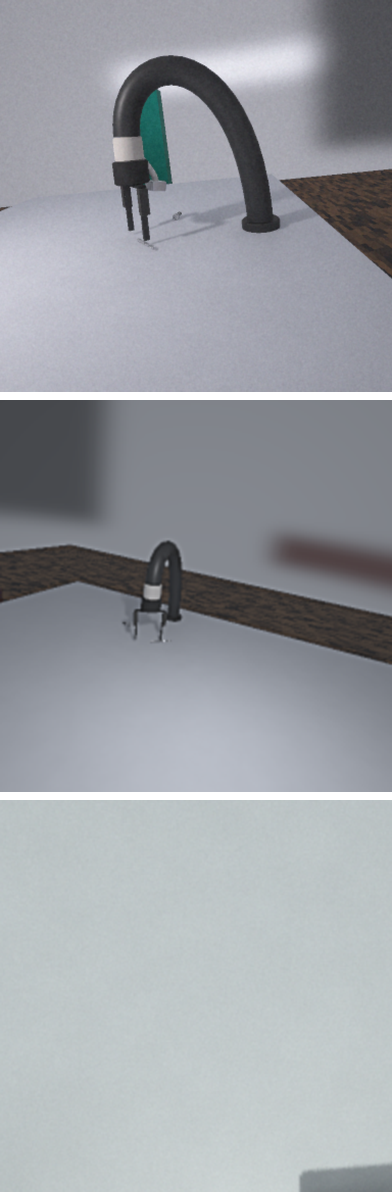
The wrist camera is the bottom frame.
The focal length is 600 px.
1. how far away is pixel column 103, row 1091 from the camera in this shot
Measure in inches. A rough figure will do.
4in
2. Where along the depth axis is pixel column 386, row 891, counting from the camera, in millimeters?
103mm
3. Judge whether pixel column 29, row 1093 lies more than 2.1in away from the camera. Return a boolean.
True
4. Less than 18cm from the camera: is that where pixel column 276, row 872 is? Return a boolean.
True
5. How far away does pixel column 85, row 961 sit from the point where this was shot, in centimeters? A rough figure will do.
11cm
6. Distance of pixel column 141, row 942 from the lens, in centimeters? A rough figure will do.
11cm
